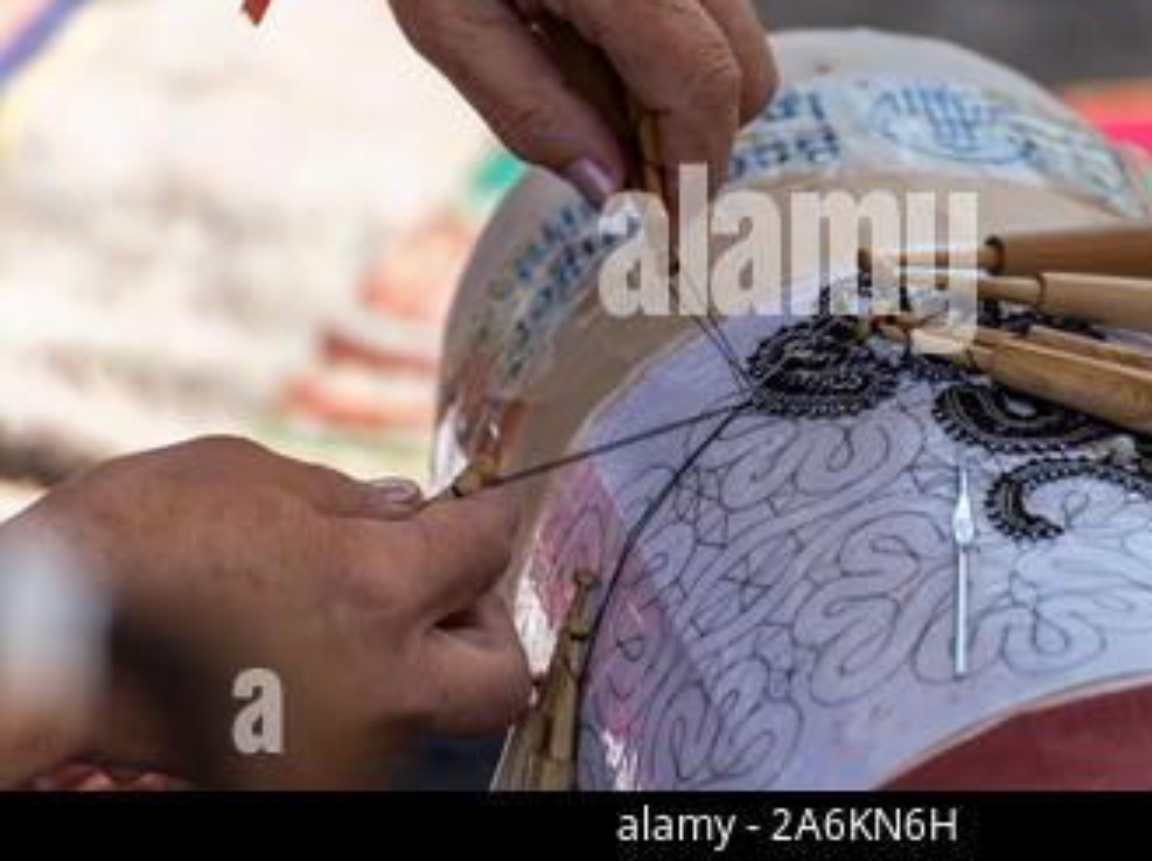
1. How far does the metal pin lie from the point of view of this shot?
About 719 millimetres.
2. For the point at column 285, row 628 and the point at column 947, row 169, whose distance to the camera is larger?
The point at column 947, row 169.
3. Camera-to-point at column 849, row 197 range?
About 889 millimetres.
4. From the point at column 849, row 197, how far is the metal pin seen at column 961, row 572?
About 195 millimetres.
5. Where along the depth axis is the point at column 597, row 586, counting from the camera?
About 798 millimetres.
